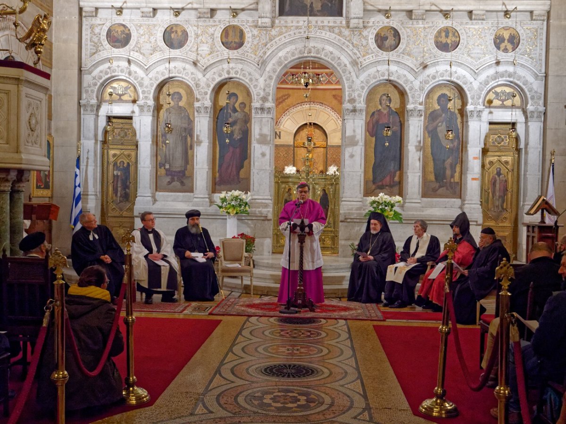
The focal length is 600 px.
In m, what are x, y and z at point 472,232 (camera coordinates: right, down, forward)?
(4.41, 0.49, 13.95)

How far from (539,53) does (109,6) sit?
10.1m

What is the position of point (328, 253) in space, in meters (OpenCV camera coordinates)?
(1.14, 1.06, 15.13)

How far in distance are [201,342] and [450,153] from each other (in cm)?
897

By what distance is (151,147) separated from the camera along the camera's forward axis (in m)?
14.3

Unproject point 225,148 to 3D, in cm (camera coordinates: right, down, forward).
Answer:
(-140, -153, 1447)

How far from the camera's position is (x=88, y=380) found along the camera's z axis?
4887 mm

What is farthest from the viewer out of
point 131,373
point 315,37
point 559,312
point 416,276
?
point 315,37

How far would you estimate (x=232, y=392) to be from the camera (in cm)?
553

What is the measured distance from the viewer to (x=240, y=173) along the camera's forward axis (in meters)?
14.5

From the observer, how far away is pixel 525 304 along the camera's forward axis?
6082 millimetres

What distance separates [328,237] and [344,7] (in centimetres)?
556

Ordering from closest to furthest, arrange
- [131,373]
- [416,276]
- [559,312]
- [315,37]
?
[559,312], [131,373], [416,276], [315,37]

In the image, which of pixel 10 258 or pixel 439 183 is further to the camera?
pixel 439 183

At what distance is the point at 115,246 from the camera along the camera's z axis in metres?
9.80

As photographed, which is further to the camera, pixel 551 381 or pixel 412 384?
pixel 412 384

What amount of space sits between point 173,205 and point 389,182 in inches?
206

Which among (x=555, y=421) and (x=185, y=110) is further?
(x=185, y=110)

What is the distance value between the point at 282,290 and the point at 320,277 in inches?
26.6

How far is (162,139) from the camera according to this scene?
47.4 feet

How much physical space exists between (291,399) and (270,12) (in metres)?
10.7

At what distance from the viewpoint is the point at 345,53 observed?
14.1 meters

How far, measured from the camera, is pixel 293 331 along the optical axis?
26.6 ft
